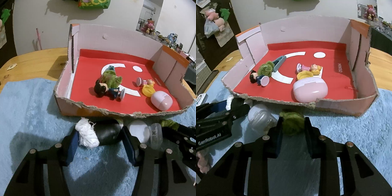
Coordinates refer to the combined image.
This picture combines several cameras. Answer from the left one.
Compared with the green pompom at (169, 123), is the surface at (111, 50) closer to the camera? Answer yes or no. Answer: no
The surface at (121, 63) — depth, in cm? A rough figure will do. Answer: ~27 cm
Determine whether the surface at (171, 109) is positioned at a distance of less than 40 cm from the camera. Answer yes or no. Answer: yes
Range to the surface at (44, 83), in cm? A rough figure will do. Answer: ~17 cm
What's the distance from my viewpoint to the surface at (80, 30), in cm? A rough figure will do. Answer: ~20 cm
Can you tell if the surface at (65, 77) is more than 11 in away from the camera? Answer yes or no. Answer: no
